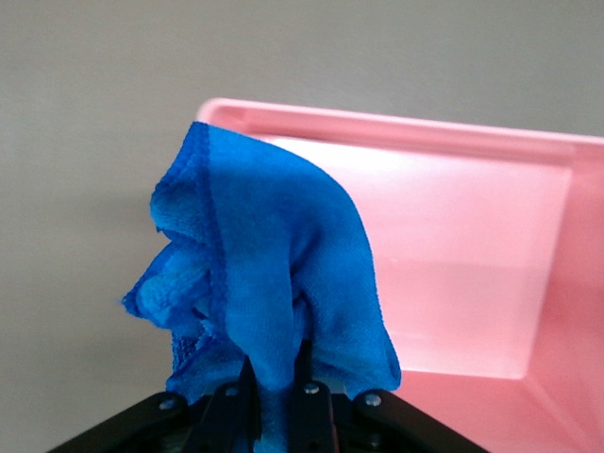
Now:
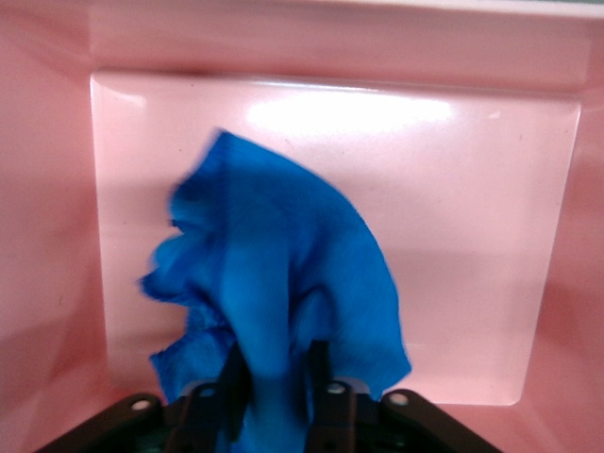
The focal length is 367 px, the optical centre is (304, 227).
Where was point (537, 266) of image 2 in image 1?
[540, 277]
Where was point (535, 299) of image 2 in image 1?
[538, 301]
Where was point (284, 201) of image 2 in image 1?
moved
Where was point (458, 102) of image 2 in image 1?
[490, 163]
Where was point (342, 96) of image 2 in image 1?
[413, 156]
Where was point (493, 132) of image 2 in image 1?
[512, 184]
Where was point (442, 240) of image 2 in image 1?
[474, 256]
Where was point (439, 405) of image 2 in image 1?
[466, 376]
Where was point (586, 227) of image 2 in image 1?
[574, 251]
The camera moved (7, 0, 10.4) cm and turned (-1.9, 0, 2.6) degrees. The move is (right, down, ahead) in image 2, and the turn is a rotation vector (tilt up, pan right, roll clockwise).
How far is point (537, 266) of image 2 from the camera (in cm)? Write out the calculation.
Same point in image 1: (540, 277)
Lens distortion: small
Without the rotation = (540, 277) rotated by (1.9, 0, -2.6) degrees = (541, 254)
Disparity in y = 254 − 266 = -12 px
Pixels from centre = 254 − 227 = 27 px
Depth = (focal length × move down − pixels from centre × move ahead) ÷ disparity = (367 × 0 − 27 × 10.4) ÷ (-12) = (0 − 280.8) ÷ (-12) = -280.8 ÷ (-12) = 23.4 cm
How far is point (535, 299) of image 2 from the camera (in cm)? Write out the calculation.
Same point in image 1: (538, 301)
Lens distortion: small
Without the rotation = (538, 301) rotated by (1.9, 0, -2.6) degrees = (540, 278)
Disparity in y = 278 − 299 = -21 px
Pixels from centre = 278 − 227 = 51 px
Depth = (focal length × move down − pixels from centre × move ahead) ÷ disparity = (367 × 0 − 51 × 10.4) ÷ (-21) = (0 − 530.4) ÷ (-21) = -530.4 ÷ (-21) = 25.3 cm
